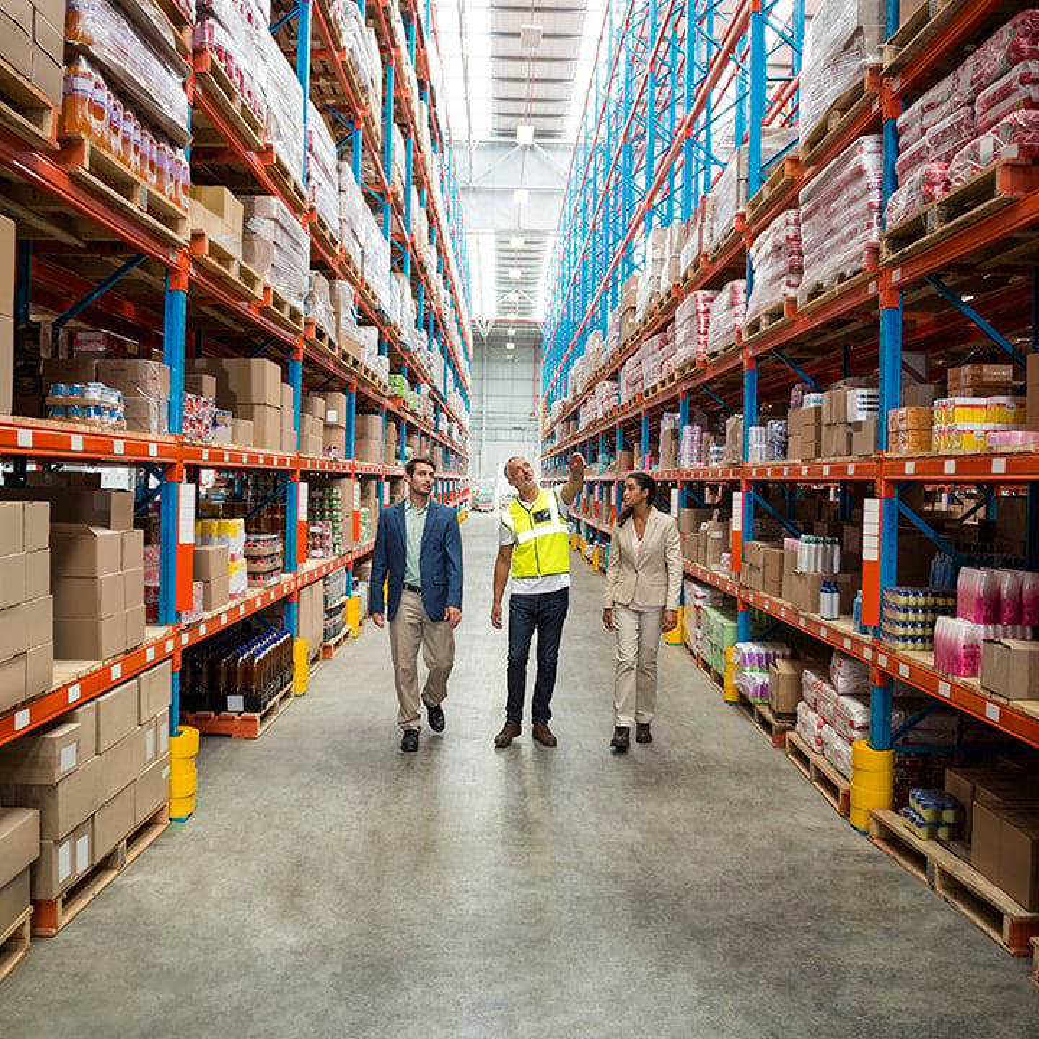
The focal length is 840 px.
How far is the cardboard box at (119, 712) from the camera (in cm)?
365.4
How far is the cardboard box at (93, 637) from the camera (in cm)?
356.6
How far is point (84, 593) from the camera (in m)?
3.59
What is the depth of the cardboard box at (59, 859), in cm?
322.3
